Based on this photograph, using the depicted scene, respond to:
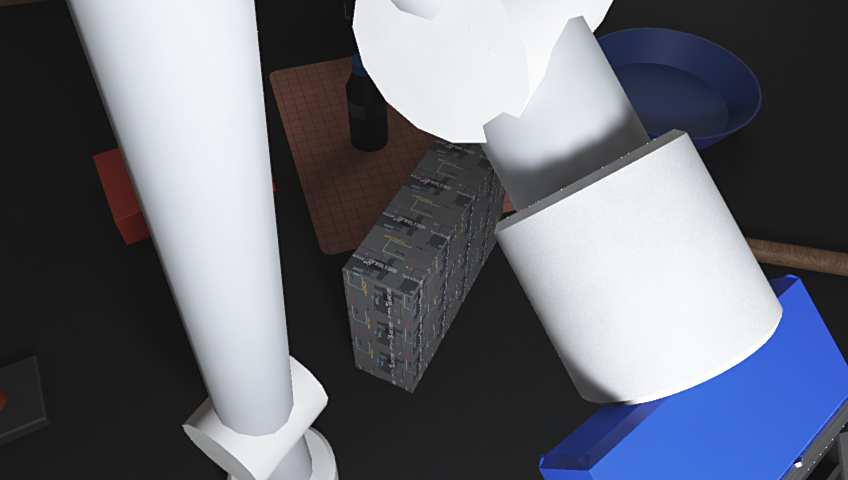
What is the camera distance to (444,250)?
1.827 feet

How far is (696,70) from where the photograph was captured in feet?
3.143

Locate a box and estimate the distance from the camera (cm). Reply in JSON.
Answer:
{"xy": [422, 261], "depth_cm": 53.8}

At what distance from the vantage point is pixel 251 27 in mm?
203

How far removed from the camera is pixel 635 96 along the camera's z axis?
36.51 inches

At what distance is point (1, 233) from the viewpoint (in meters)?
0.764

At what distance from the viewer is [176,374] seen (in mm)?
652

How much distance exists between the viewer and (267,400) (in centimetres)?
39.8

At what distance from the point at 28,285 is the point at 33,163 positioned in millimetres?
199

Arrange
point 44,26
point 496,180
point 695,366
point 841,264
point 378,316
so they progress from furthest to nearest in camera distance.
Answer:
point 44,26
point 841,264
point 496,180
point 378,316
point 695,366

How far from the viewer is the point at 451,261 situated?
59.4cm

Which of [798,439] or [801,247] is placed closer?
[798,439]

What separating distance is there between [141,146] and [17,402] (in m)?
0.521

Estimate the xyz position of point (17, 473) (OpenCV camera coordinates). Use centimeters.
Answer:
(-35.9, 20.6, 58.8)

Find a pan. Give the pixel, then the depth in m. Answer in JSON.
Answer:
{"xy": [682, 83], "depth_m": 0.947}

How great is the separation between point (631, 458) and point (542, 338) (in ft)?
1.595

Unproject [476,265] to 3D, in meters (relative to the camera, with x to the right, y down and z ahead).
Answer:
(0.055, 0.027, 0.704)

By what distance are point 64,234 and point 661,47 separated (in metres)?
0.831

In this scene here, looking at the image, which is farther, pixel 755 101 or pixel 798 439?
pixel 755 101
